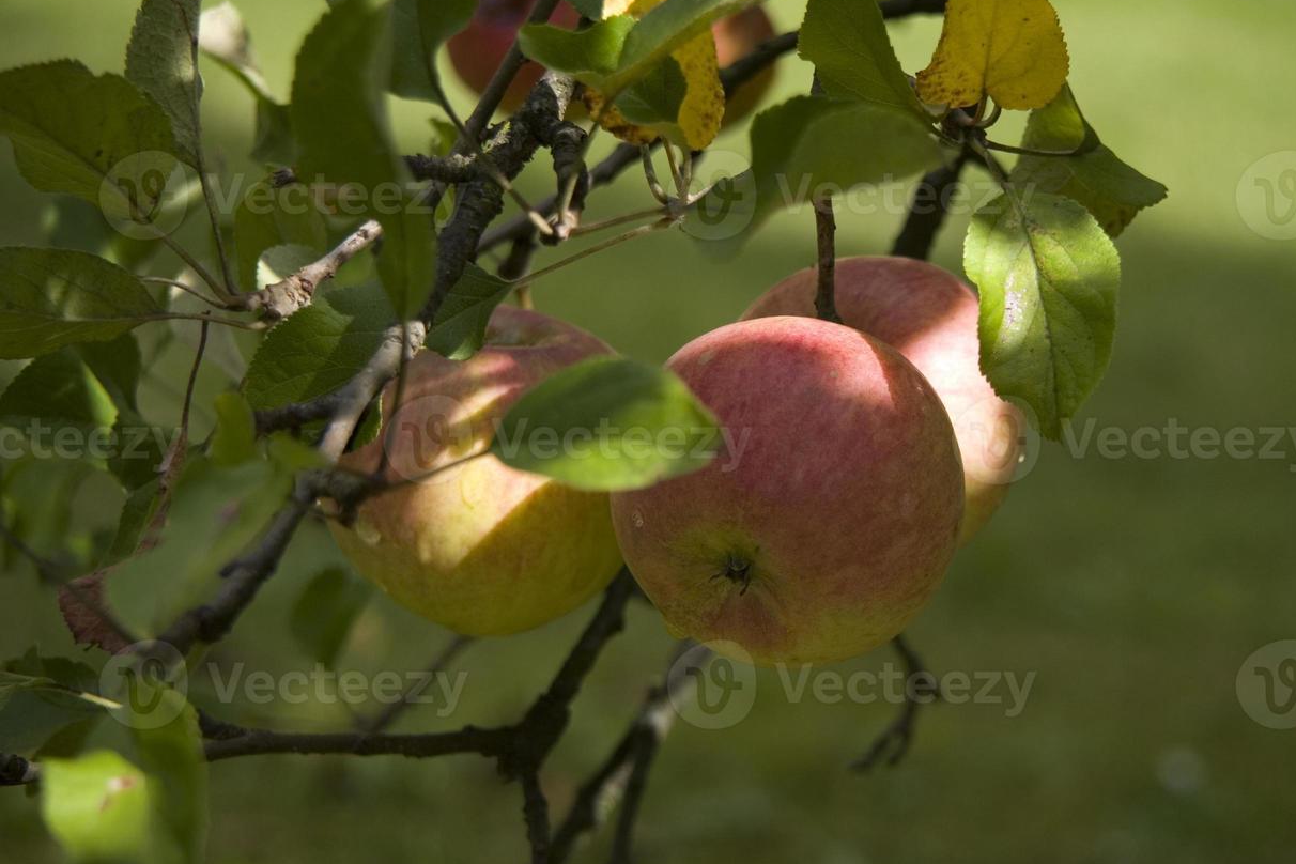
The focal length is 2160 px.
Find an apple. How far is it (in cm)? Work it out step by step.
Pixel: (800, 497)
Edges: (728, 653), (869, 337)
Apparent size = √((869 − 728)² + (653 − 337)²) = 346 px
Actual size ≈ 7.7 cm
Distance from the camera = focal length × actual size / apparent size = 2160 × 7.7 / 346 = 48.1 cm
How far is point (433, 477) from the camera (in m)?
0.518
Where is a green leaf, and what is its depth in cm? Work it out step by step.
Pixel: (360, 141)
Edges: (326, 16), (411, 314)
Apparent size = √((411 − 326)² + (314 − 16)²) = 310 px
Actual size ≈ 5.8 cm
Distance from the camera = focal length × actual size / apparent size = 2160 × 5.8 / 310 = 40.4 cm
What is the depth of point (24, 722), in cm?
44.2
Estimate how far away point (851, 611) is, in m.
0.482
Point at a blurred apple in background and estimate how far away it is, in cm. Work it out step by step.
Pixel: (474, 495)
Edges: (477, 633), (498, 307)
Apparent size = √((498 − 477)² + (633 − 307)²) = 327 px
Actual size ≈ 8.1 cm
Distance from the camera = focal length × actual size / apparent size = 2160 × 8.1 / 327 = 53.5 cm
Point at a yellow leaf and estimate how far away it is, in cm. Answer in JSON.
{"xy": [685, 57], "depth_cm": 47.3}
